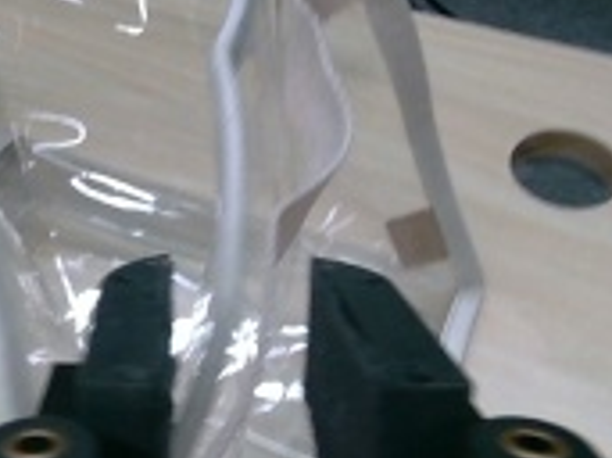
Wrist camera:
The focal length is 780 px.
- Which lies at the greater depth: the spot at 556,316 or the spot at 531,55?
= spot at 531,55
- Which lies at the greater depth: the spot at 184,209 or the spot at 488,456?
= spot at 184,209
- Tell me the distance from the camera to the spot at 535,177. (Unit: cm) Number only.
= 38.8
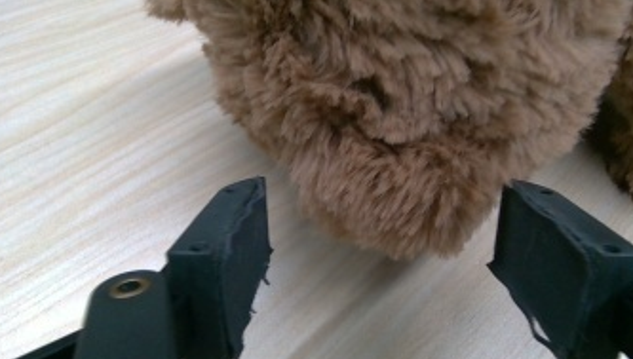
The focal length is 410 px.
- Which lies at the greater depth: the spot at 502,291 or the bear at 402,103?
= spot at 502,291
- Which lies at the greater depth: the spot at 46,200 or the spot at 459,25?
= spot at 46,200
- Tell me the distance from the camera to the spot at 400,130. (Unit: cm) Number only.
= 8.1
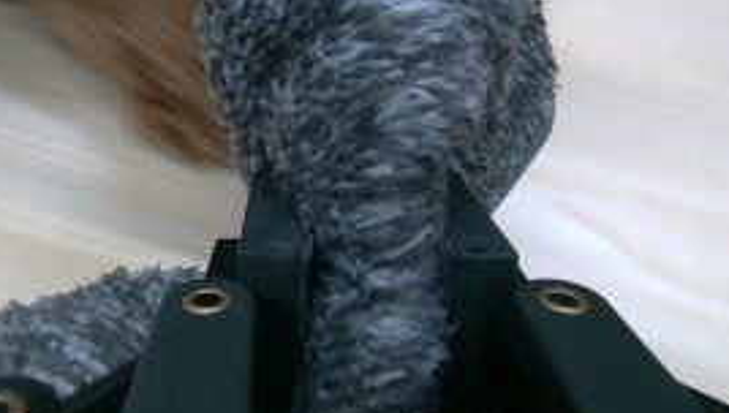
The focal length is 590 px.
- Which lies at the greater depth: the spot at 515,158 or the spot at 515,327?
= spot at 515,158
- Which lies at the greater depth: the spot at 289,221 or the spot at 14,392?
= spot at 289,221
- Tell me the distance from the camera to the grey fuzzy cloth at 365,63. (Unit: cm) Number only.
= 7.6
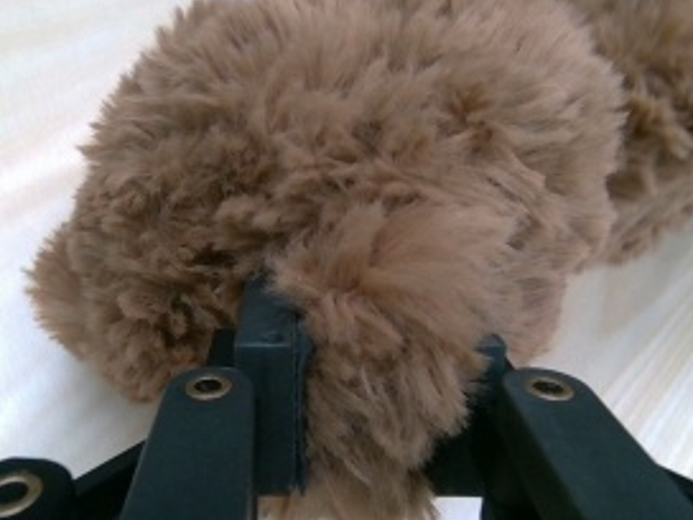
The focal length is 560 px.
- Which lies at the greater depth: the spot at 123,118 or the furry limb at 383,286?
= spot at 123,118
- Which lies at the greater depth: the spot at 335,8 or the spot at 592,1?
= spot at 592,1
- Tell me the distance from the camera to the spot at 357,261. (Unit: cm) Number only.
= 8.5
